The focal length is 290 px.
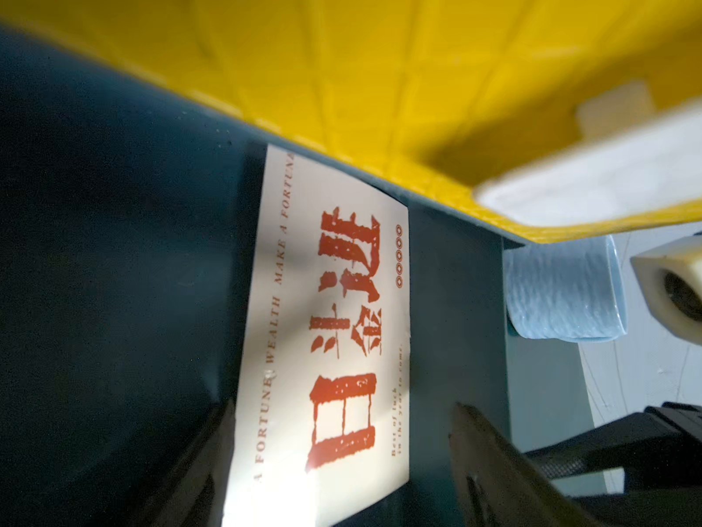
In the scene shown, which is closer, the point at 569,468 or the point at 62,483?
the point at 62,483

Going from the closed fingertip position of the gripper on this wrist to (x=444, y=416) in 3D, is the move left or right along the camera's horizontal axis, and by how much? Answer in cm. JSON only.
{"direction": "right", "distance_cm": 4.6}

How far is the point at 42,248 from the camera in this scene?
0.074 m

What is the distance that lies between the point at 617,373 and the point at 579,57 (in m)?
0.656

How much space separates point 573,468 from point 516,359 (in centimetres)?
19.8

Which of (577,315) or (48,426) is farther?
(577,315)

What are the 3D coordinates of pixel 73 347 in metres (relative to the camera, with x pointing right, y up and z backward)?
(-0.073, -0.021, -0.076)

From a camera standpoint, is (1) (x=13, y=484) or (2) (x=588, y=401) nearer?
(1) (x=13, y=484)

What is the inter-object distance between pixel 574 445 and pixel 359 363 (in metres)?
0.096

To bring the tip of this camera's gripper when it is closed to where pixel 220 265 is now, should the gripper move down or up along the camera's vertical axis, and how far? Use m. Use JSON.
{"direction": "up", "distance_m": 0.048}

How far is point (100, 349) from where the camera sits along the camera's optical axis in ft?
0.263

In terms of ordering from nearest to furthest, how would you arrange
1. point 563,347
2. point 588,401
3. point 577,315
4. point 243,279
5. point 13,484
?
point 13,484 < point 243,279 < point 577,315 < point 563,347 < point 588,401

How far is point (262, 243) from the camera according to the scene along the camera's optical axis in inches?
4.46

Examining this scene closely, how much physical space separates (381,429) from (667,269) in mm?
126

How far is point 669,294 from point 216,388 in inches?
6.20

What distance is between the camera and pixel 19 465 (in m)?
0.069

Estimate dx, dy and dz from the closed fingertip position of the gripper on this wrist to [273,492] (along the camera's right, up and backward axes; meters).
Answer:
(-0.026, -0.029, -0.011)

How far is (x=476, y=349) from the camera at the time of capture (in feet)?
0.447

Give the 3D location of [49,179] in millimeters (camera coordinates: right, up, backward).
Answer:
(-80, 21, -76)

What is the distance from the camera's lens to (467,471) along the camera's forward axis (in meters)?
0.086

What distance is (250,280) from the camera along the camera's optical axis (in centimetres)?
11.3

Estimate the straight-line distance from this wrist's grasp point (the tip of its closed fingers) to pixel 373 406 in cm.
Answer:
5.4

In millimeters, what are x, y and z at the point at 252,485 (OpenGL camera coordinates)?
(-34, -71, -102)

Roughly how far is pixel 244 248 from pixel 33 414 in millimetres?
69

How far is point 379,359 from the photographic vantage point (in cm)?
15.2

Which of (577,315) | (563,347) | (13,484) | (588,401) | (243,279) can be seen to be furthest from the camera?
(588,401)

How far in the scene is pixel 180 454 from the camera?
0.233 feet
